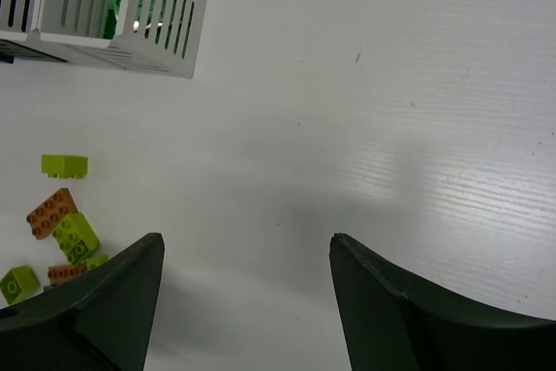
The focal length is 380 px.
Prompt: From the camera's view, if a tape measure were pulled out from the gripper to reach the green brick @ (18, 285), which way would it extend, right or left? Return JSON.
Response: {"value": "left"}

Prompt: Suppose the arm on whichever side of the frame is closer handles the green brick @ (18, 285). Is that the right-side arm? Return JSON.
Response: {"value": "no"}

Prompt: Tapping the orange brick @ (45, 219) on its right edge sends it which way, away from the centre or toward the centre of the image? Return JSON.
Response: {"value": "away from the centre"}

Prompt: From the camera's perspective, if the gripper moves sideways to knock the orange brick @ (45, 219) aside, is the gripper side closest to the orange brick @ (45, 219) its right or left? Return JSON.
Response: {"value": "left"}

